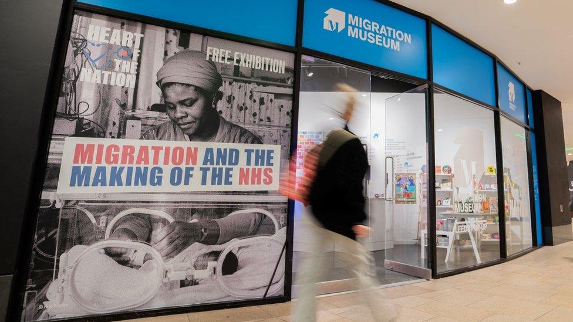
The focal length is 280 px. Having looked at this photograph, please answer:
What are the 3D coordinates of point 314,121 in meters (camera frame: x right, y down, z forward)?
(0.42, -0.58, 4.09)

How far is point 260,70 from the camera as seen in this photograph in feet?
8.74

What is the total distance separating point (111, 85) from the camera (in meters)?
2.18

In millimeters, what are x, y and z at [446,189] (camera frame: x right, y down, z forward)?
(2938, 528, 5098)

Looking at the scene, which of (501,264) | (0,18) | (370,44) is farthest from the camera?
(501,264)

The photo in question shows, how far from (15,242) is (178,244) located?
1.00 metres

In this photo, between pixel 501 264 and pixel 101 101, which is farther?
pixel 501 264

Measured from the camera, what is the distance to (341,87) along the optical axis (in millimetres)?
3869

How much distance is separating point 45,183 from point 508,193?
6.53 m

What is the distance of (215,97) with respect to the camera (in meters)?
2.48

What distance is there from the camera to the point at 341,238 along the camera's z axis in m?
1.41

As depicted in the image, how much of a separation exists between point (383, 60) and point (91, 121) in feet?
10.2

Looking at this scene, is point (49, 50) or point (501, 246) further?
point (501, 246)

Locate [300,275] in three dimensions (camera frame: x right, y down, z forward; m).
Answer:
(0.07, 0.56, 1.35)

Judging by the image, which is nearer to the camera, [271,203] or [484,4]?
[271,203]

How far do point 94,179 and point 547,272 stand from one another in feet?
18.2

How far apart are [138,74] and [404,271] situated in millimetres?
3881

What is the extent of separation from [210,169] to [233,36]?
1244 millimetres

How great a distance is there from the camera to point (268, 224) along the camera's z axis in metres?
2.54

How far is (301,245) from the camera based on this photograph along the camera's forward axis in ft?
5.12

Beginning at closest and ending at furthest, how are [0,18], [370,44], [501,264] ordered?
[0,18]
[370,44]
[501,264]

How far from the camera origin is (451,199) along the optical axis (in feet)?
16.4

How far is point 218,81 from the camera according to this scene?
250 cm
